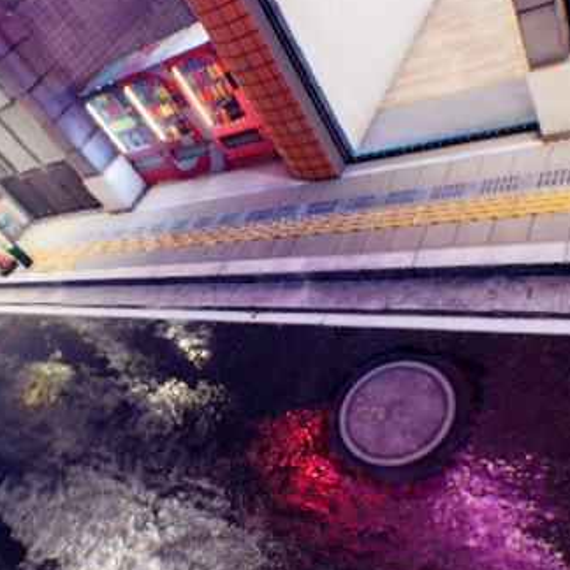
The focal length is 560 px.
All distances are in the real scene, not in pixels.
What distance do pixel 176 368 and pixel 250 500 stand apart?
2305 mm

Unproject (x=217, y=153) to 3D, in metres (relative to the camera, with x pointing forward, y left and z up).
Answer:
(9.16, 1.13, 2.13)

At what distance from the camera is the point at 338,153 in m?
7.62

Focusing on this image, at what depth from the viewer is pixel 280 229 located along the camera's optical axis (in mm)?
7494

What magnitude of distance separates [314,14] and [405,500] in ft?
19.1

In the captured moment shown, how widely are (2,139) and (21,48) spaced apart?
174 inches

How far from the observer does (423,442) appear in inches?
185

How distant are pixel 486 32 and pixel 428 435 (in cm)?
626

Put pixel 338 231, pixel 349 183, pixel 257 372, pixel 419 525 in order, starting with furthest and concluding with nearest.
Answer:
pixel 349 183 → pixel 338 231 → pixel 257 372 → pixel 419 525

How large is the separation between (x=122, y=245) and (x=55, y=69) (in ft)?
10.4

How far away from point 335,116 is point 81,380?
5.05 meters

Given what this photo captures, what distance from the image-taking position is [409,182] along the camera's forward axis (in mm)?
6820

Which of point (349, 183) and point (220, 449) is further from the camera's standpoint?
point (349, 183)

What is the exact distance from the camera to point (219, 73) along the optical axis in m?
8.05

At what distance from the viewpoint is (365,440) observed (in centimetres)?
496

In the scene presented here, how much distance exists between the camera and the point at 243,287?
7.36 m

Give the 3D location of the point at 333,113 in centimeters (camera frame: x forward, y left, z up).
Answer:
(755, -61, 226)

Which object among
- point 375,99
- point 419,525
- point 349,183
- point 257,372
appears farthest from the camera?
point 375,99

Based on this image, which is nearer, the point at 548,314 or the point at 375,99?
the point at 548,314

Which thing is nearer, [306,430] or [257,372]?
[306,430]

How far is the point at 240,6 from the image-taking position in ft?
20.2

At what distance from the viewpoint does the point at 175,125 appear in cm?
915

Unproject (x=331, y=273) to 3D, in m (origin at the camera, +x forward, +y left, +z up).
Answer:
(6.46, -0.51, 0.13)
